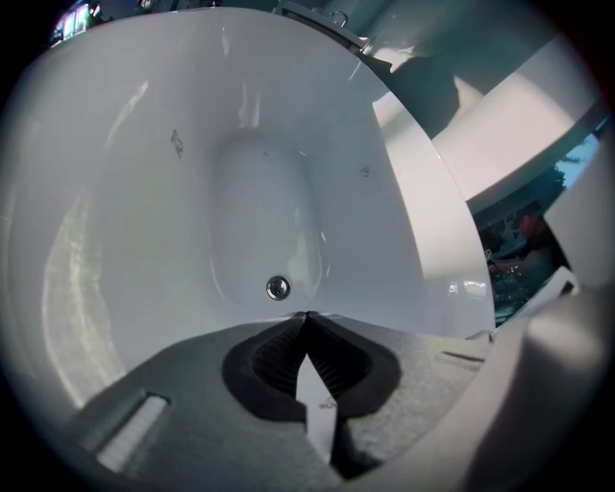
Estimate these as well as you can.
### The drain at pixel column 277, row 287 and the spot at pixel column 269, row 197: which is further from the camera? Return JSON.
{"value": "spot at pixel column 269, row 197"}

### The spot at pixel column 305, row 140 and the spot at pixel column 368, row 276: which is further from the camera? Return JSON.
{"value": "spot at pixel column 305, row 140"}

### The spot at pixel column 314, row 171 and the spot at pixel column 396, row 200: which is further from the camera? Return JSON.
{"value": "spot at pixel column 314, row 171"}

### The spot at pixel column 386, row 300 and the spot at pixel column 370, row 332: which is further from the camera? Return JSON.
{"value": "spot at pixel column 386, row 300"}

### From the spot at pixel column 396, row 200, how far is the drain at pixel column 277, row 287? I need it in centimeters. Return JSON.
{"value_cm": 40}

